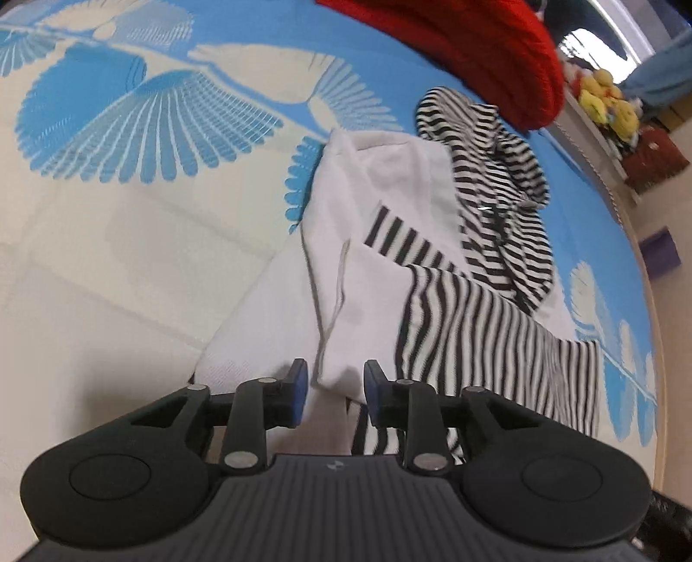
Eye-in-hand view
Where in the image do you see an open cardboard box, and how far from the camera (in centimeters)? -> There isn't an open cardboard box in this view.
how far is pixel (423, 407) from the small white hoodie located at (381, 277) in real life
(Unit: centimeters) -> 14.8 centimetres
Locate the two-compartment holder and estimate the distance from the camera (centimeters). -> There isn't a two-compartment holder in this view.
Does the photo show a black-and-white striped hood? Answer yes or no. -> yes
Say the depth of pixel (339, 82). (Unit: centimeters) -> 32.0 centimetres
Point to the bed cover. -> (130, 130)
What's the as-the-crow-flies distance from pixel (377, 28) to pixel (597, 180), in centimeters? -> 108.2 centimetres
